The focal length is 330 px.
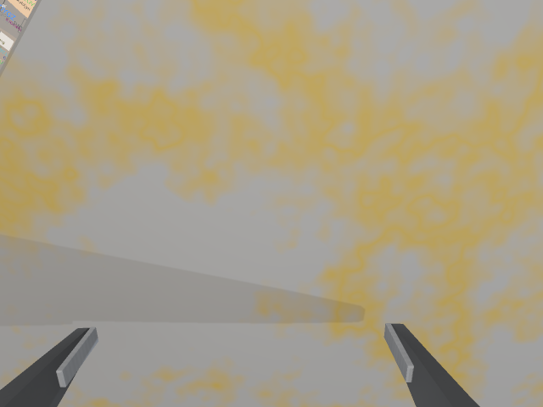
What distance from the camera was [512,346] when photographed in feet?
0.373

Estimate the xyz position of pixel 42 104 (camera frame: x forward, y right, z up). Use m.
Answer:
(0.087, -0.060, 0.026)

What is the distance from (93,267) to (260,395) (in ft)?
0.244

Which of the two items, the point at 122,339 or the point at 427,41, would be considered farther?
the point at 122,339

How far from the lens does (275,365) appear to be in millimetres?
116

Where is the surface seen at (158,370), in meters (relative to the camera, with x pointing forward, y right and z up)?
(0.117, -0.040, -0.060)

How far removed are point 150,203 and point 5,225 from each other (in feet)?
0.147

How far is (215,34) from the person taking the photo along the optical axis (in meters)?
0.081

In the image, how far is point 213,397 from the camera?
0.399ft

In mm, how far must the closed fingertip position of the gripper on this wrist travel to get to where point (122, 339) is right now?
43

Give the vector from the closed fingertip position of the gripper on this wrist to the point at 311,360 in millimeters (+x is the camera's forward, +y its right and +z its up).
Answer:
(12, 24, -15)

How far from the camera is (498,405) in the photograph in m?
0.123

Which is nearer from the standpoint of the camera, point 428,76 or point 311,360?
point 428,76

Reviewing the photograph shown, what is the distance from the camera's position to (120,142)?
9.0cm

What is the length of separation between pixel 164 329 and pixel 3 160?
0.227ft

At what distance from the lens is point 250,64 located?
3.28 inches

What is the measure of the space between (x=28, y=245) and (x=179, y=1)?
0.083 meters

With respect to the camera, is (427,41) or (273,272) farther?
(273,272)

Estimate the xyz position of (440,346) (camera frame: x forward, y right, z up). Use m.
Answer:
(0.114, 0.058, -0.049)

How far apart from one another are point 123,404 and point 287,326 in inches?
2.77

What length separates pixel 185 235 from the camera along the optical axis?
0.099 meters

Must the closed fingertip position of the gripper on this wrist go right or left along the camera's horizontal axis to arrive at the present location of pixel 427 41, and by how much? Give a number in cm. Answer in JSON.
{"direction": "right", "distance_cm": 4.8}

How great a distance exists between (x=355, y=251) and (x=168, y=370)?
7.9cm

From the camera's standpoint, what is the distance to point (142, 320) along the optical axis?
11.0cm
